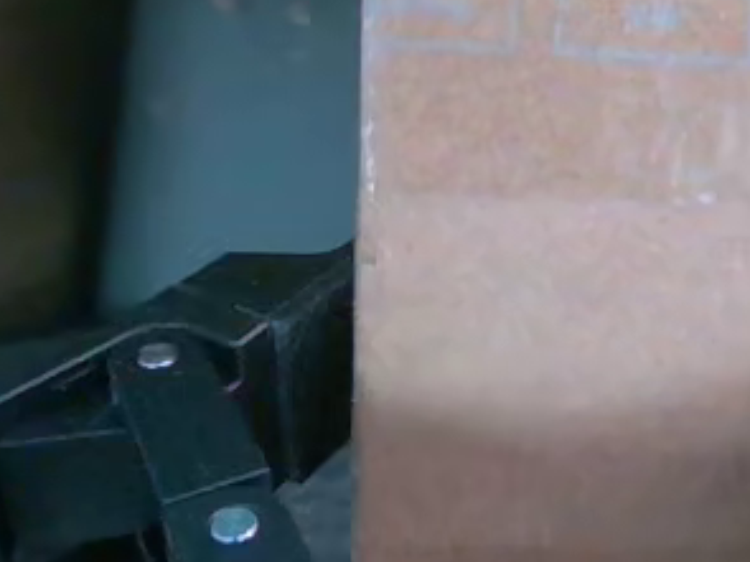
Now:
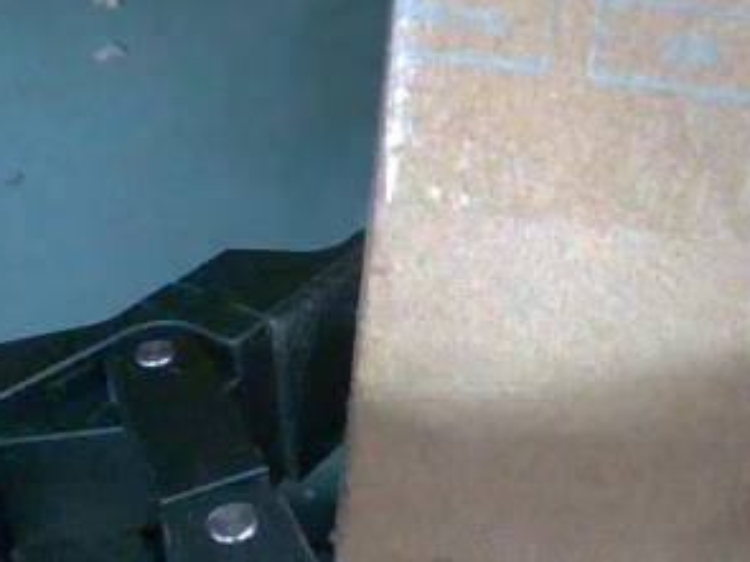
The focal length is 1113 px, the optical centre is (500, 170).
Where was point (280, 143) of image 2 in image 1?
hidden
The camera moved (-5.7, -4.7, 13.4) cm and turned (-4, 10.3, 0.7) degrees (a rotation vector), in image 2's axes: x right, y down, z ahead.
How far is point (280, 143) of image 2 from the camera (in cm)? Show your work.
Match in image 1: hidden, so can't triangulate
Depth by eye ≈ 33.6 cm
